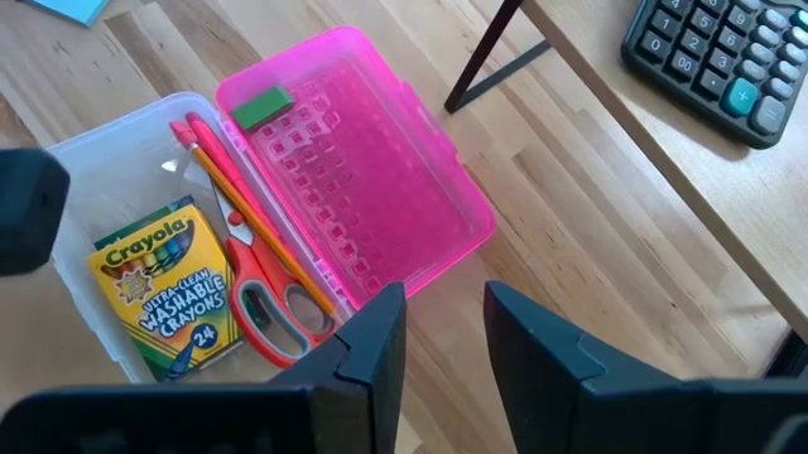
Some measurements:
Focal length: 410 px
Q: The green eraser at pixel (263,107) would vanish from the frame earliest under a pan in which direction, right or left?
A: right
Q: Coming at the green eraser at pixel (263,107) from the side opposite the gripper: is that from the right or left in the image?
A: left
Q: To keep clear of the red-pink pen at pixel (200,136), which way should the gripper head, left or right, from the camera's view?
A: right
